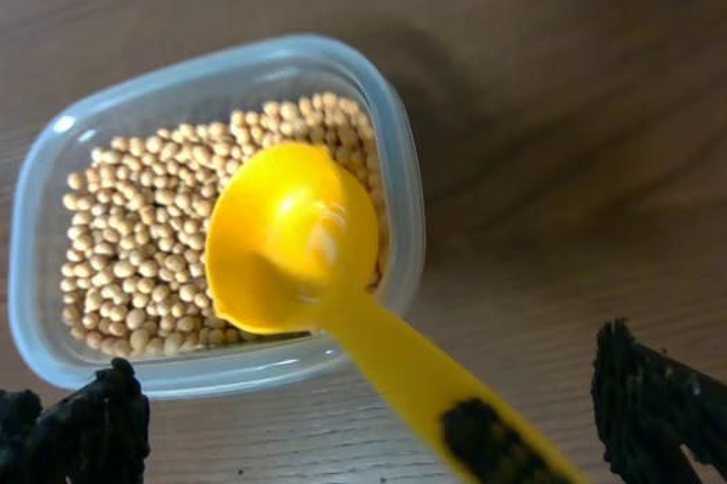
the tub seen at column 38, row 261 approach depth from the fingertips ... 8.6 centimetres
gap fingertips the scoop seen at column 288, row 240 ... 8.9 centimetres
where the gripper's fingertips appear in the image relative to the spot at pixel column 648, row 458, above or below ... above
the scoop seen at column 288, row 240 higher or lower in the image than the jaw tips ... higher
